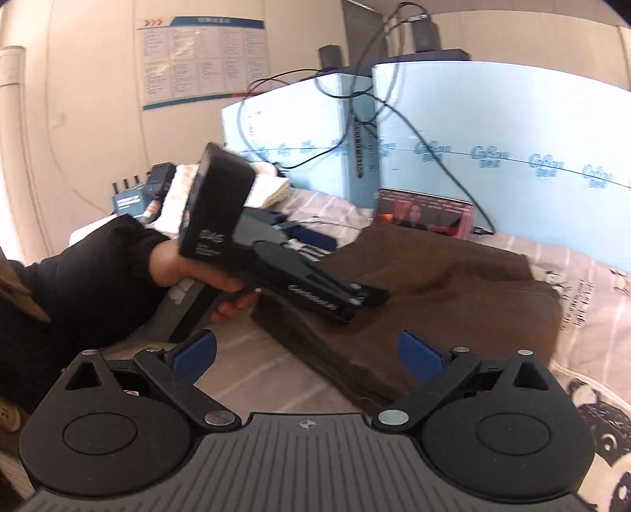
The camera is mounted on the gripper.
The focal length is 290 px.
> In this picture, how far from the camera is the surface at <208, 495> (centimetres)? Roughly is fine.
~3 cm
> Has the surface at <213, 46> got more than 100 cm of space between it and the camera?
yes
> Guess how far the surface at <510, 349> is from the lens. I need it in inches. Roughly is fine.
~7 in
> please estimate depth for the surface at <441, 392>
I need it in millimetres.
~64 mm
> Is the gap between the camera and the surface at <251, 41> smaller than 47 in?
no
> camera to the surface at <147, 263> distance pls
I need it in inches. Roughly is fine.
~9 in
